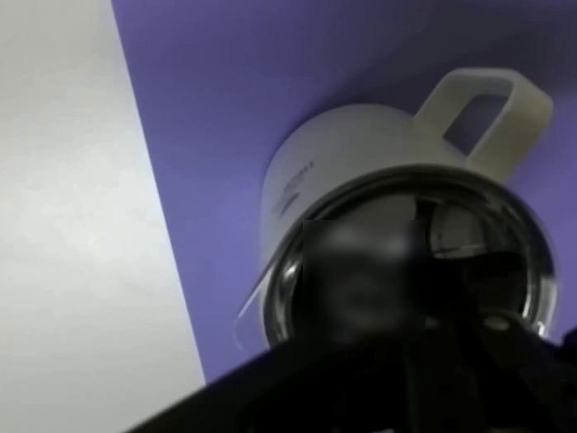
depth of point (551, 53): 242 mm
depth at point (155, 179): 254 mm
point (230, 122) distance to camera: 247 mm
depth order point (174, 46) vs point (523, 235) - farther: point (174, 46)
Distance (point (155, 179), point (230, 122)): 39 mm
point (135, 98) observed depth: 243 mm
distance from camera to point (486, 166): 168 mm
